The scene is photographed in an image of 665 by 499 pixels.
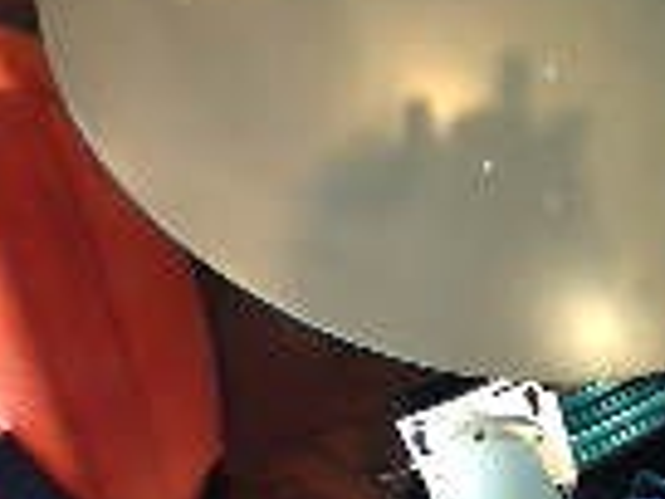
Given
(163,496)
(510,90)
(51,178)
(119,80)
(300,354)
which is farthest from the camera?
(300,354)

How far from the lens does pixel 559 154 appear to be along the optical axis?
0.201m

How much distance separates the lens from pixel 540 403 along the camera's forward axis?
10.97 inches

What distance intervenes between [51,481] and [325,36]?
2.722 ft

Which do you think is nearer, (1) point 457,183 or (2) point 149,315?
(1) point 457,183

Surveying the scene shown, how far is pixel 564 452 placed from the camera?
0.903 ft

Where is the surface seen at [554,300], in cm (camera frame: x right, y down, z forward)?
(14.1, 3.1, 21.3)

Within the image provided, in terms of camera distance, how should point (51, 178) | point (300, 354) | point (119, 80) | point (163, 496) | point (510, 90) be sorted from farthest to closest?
point (300, 354)
point (163, 496)
point (51, 178)
point (119, 80)
point (510, 90)

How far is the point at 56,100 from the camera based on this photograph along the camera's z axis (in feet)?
2.266

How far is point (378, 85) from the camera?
214 millimetres

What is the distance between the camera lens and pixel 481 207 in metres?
0.214

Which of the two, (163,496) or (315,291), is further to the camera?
(163,496)

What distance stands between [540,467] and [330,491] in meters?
1.101

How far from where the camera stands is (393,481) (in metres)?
1.061

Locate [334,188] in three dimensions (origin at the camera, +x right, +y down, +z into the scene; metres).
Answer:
(0.002, -0.038, 0.227)

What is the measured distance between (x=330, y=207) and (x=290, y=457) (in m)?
1.150

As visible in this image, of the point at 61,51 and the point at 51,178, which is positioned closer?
the point at 61,51

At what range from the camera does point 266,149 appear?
0.231m

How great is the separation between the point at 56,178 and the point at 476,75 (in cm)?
77.5

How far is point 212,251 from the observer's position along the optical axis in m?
0.246

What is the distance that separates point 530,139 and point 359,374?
935mm

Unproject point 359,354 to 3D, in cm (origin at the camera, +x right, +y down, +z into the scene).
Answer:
(8.1, 30.0, 102.5)

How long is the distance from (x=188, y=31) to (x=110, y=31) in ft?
0.259
